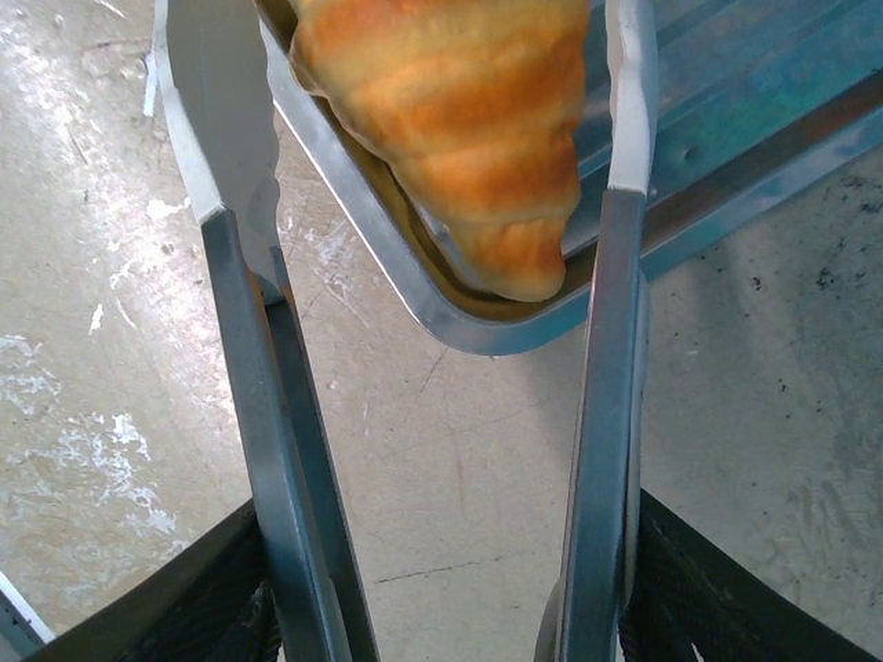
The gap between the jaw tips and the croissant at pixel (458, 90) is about 3.8 inches.
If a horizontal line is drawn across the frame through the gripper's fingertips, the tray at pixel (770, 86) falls above it.
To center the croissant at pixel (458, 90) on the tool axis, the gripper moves 0.1 inches to the right and 2.5 inches up.
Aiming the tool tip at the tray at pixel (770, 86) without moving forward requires 4.2 inches to the right and 2.4 inches up.
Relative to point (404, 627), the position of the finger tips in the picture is higher.
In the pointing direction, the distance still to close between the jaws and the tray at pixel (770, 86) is 5.0 inches.
